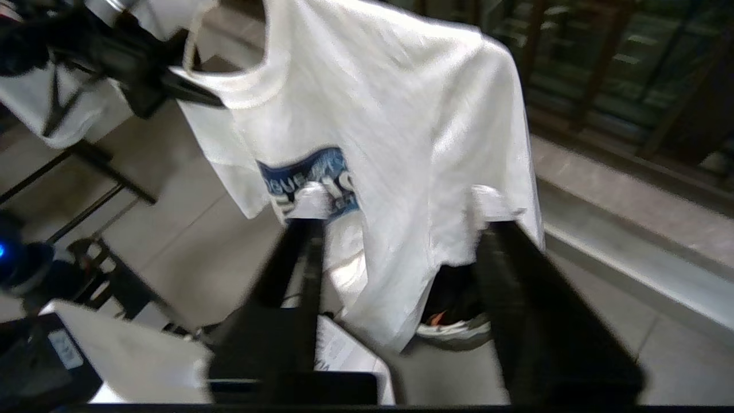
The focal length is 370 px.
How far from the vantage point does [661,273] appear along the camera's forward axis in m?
0.75

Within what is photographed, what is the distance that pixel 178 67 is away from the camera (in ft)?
1.42

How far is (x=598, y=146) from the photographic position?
71.8 cm

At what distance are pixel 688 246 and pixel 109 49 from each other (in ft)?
2.94

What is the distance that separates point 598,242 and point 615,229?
75 millimetres

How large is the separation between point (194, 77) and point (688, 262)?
84.3cm

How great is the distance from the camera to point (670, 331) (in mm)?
793

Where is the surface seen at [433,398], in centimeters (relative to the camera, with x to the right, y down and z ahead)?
(13.8, 40.2, 77.1)

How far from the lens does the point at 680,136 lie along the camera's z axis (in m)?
0.61

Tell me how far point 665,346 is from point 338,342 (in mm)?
701

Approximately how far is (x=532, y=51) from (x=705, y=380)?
74.6 cm

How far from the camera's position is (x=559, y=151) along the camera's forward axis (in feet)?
2.56

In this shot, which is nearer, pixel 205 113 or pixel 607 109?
pixel 205 113

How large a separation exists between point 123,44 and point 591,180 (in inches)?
31.22

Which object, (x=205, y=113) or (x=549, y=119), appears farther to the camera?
(x=549, y=119)

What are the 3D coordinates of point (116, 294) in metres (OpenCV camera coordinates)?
(-0.423, 0.149, 0.621)

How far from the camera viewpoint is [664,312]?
0.81 meters

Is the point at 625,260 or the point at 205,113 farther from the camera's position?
the point at 625,260

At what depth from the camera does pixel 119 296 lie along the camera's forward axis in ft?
2.02

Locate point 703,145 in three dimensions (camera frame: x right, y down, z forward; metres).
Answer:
(0.564, -0.100, 0.612)

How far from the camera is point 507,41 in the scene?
2.431 ft
